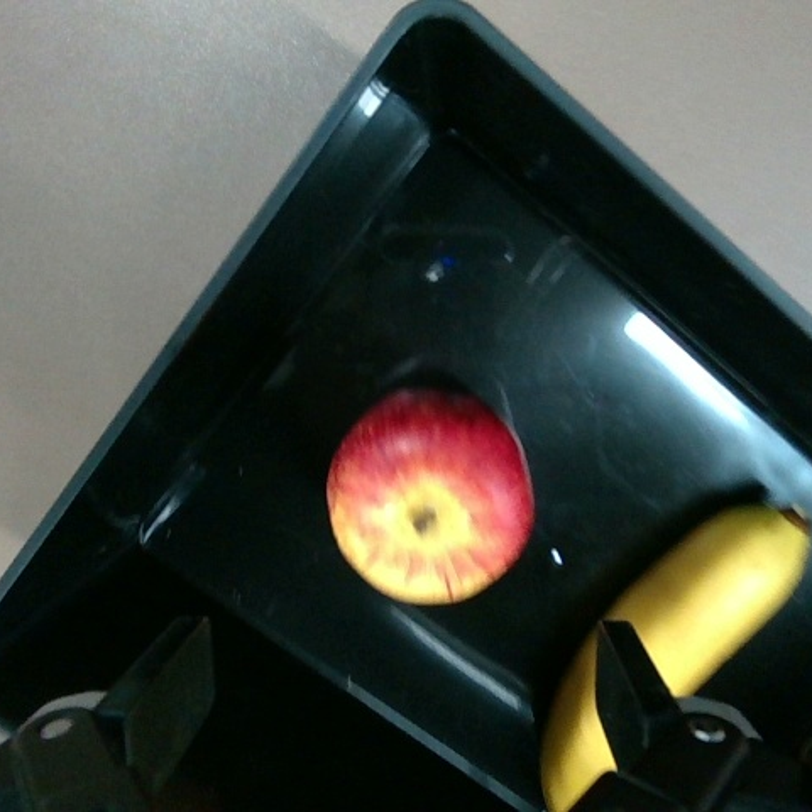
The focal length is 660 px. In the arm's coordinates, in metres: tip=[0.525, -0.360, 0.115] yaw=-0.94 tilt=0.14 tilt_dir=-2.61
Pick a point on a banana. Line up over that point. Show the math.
Banana: at (731, 574)
Going straight down, the gripper lands at: (415, 566)
Offset right in the image ≈ 0.118 m
Offset up in the image ≈ -0.020 m
Image right, in the arm's axes = (cos(yaw), sin(yaw)) = (cos(-0.94), sin(-0.94)) = (0.590, -0.808)
Image up, in the arm's axes = (-sin(yaw), cos(yaw)) = (0.808, 0.590)
Move = offset right · image right + offset up · image up = 0.118 · (0.590, -0.808) + (-0.020) · (0.808, 0.590) = (0.053, -0.107) m
Target = tip + move = (0.525, -0.360) + (0.053, -0.107) = (0.578, -0.467) m
Distance to move = √(0.053² + (-0.107)²) = 0.119 m
Lined up already (within 0.02 m)? 0.119 ≥ 0.02, so no
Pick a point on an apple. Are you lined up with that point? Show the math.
Apple: at (430, 494)
Going straight down, the gripper lands at: (415, 566)
Offset right in the image ≈ 0.005 m
Offset up in the image ≈ 0.024 m
Image right, in the arm's axes = (cos(yaw), sin(yaw)) = (cos(-0.94), sin(-0.94)) = (0.590, -0.808)
Image up, in the arm's axes = (-sin(yaw), cos(yaw)) = (0.808, 0.590)
Move = offset right · image right + offset up · image up = 0.005 · (0.590, -0.808) + 0.024 · (0.808, 0.590) = (0.022, 0.010) m
Target = tip + move = (0.525, -0.360) + (0.022, 0.010) = (0.547, -0.350) m
Distance to move = √(0.022² + 0.010²) = 0.024 m
Lined up (within 0.02 m)? 0.024 ≥ 0.02, so no
